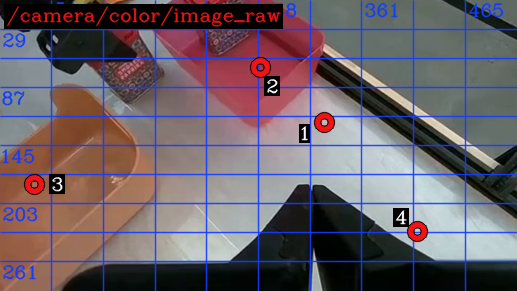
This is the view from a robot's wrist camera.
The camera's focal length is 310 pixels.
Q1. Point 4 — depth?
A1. Approximately 310 mm

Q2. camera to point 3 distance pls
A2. Approximately 380 mm

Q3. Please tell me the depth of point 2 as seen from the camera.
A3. Approximately 414 mm

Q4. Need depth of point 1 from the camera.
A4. Approximately 375 mm

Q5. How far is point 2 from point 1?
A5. Approximately 115 mm

